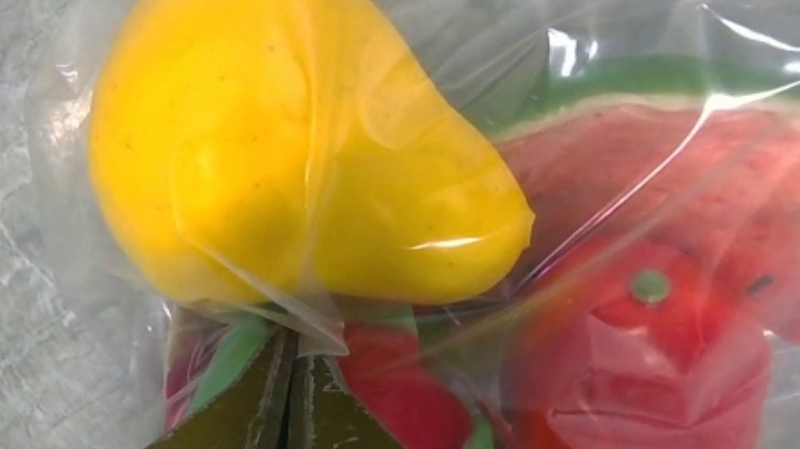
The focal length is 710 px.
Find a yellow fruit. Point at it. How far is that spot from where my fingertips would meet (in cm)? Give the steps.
Where the fingertips would meet: at (301, 344), depth ≈ 14.9 cm
Yellow fruit: at (278, 152), depth ≈ 12.4 cm
Ahead = object depth - fingertip depth = 12.4 - 14.9 = -2.5 cm
Right of the fingertips ≈ -0.3 cm
Down from the fingertips ≈ -3.7 cm
Straight-line distance = sqrt(ahead^2 + right^2 + down^2) = sqrt((-2.5)^2 + (-0.3)^2 + (-3.7)^2) = 4.5 cm
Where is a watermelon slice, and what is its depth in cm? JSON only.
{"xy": [737, 170], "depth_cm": 17.8}
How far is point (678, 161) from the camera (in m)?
0.177
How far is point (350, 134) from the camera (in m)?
0.127
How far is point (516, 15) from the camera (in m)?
0.189
